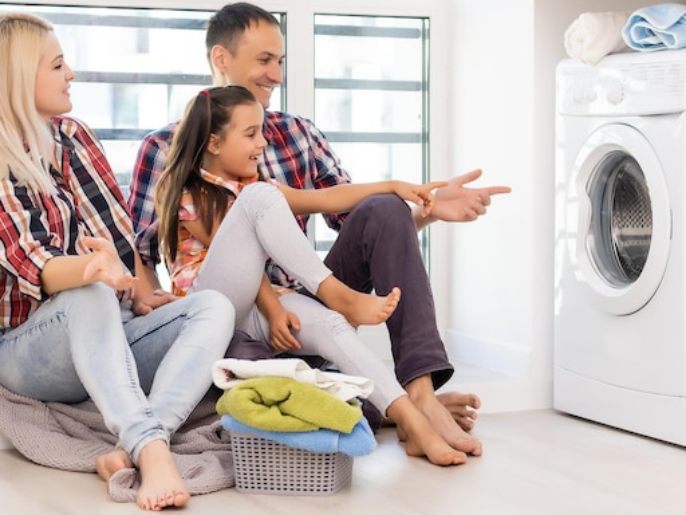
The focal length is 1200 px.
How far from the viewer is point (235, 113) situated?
2552mm

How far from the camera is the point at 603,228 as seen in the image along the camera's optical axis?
2784mm

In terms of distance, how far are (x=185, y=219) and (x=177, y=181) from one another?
82 mm

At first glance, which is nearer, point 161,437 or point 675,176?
point 161,437

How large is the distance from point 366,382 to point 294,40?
4.76ft

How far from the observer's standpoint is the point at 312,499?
6.77ft

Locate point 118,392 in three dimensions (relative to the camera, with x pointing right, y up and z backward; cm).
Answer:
(-39, -24, -211)

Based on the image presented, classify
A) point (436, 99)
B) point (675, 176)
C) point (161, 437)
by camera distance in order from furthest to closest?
point (436, 99) → point (675, 176) → point (161, 437)

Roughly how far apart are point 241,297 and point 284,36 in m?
1.15

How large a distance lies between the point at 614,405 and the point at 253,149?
978 millimetres

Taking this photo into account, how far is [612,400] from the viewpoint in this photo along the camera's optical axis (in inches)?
105

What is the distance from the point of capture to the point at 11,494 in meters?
2.09

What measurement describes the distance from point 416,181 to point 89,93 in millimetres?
974

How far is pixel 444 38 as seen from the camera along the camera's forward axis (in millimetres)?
3493

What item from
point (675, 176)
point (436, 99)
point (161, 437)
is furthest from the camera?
point (436, 99)

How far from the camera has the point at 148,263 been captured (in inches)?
108

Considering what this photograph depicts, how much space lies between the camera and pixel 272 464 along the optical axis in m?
2.10

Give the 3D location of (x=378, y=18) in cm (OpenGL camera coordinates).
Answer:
(10, 69, -348)

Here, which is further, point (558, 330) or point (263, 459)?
point (558, 330)

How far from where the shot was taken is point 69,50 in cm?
322

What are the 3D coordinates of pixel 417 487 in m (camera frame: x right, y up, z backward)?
(0.13, -0.41, -2.13)

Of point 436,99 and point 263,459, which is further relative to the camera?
point 436,99

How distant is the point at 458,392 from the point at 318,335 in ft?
1.54
